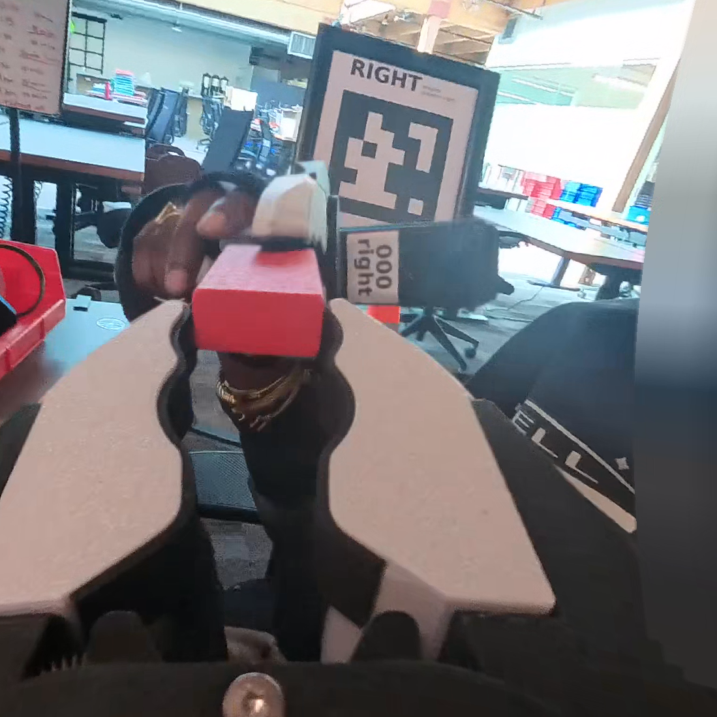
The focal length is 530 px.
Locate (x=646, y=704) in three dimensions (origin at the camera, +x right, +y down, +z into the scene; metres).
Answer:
(0.028, 0.035, 0.061)

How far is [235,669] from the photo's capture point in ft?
0.169

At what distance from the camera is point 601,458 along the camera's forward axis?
30.9cm

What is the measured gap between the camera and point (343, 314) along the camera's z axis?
12.0 centimetres

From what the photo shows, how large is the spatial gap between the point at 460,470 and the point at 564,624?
0.024 meters

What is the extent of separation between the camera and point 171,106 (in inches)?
150.74

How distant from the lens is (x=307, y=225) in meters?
0.169

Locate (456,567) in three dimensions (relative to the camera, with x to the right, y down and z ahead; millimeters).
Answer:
(11, 26, 70)

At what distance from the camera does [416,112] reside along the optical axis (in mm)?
686

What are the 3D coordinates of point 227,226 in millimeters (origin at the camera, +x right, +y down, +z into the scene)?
(-50, -50, 189)

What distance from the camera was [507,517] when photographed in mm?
78

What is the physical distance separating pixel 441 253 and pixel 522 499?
0.715ft

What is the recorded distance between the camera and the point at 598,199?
5.161 metres

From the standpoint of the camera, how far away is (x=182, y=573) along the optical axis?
0.071m
